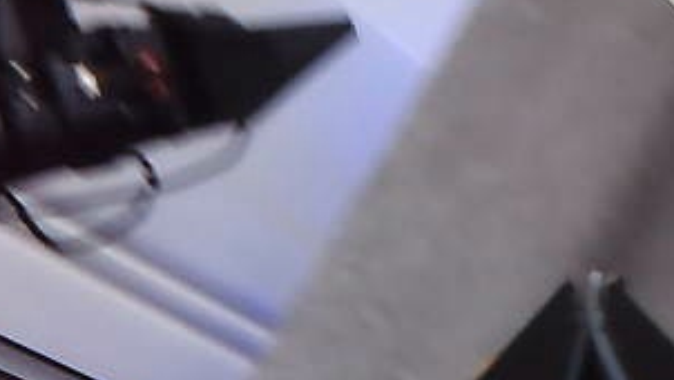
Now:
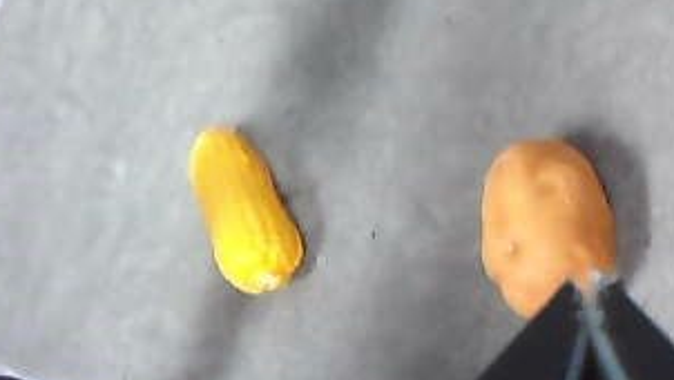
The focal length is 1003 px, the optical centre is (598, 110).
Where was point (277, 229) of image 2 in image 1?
out of view
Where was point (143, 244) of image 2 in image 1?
out of view
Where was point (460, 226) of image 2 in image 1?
out of view
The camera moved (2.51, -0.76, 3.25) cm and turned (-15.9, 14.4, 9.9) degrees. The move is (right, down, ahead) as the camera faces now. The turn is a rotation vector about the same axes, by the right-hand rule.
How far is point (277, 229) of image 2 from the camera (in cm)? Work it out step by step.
Same point in image 1: out of view, so can't triangulate
Depth ≈ 61.1 cm
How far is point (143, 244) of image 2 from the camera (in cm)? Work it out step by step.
Same point in image 1: out of view, so can't triangulate
Depth ≈ 71.2 cm
